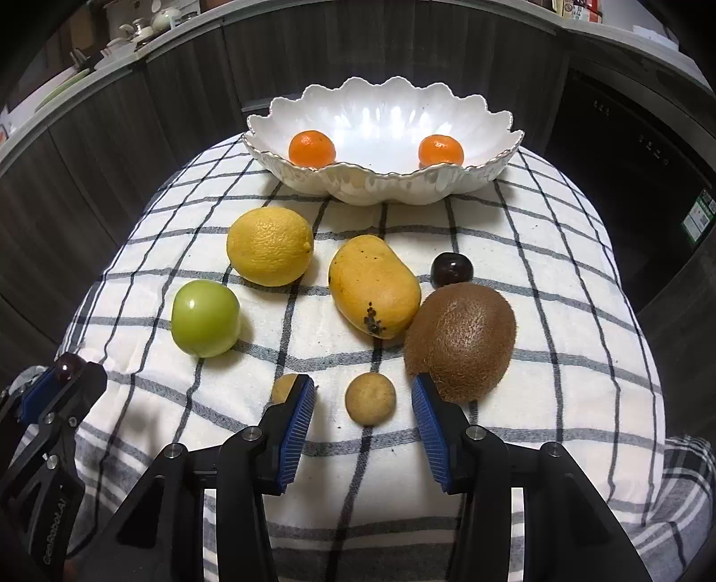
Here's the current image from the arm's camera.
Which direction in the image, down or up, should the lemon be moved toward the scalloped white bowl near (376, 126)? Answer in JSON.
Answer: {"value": "up"}
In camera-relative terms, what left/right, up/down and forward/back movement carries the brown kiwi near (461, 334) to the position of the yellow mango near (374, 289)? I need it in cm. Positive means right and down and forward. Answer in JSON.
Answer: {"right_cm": -4, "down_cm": -2, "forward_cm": 3}
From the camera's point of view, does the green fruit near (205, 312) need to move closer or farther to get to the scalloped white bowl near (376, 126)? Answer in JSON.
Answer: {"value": "farther"}
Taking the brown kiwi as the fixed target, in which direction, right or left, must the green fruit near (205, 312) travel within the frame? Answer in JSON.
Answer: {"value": "right"}
